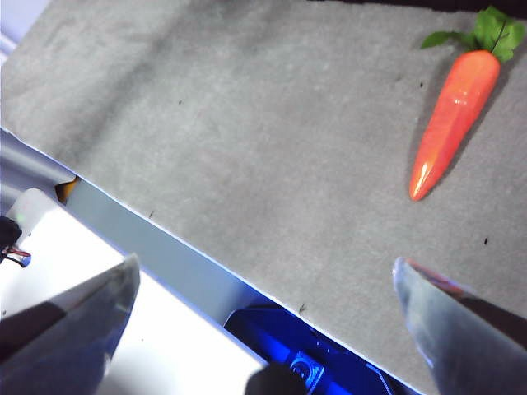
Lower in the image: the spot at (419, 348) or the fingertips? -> the spot at (419, 348)
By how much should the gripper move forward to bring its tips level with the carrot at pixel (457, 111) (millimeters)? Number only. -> 203
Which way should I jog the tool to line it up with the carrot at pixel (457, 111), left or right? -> right
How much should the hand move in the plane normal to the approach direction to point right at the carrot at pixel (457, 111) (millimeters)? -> 158 to the right and 26 up
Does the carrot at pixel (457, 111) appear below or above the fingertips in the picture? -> above
